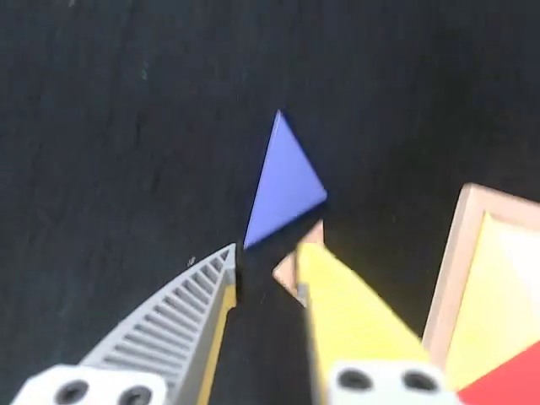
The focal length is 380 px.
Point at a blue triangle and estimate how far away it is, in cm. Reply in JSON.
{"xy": [289, 190], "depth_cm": 18.8}
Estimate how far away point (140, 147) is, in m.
0.187
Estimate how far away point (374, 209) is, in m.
0.193
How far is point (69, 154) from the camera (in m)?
0.184
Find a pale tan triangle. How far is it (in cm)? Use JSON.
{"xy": [283, 273], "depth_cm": 18.9}
